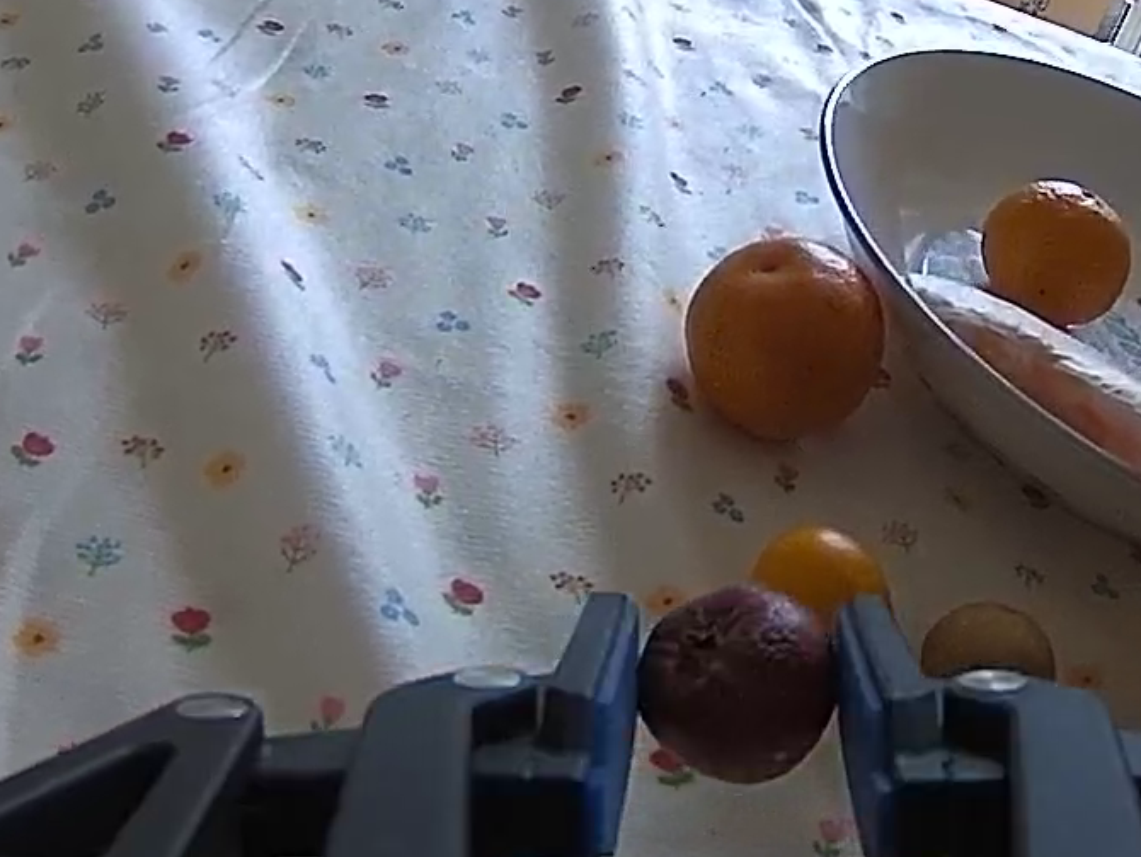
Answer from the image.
Prompt: If the image is turned a quarter turn counterclockwise, does the small orange fruit at x=1056, y=244 end up higher or lower than the large orange at x=780, y=329?
Response: Higher

Prompt: Rotate the picture 90 degrees clockwise. Does the large orange at x=780, y=329 end up above or below the small orange fruit at x=1056, y=244?
Response: Above

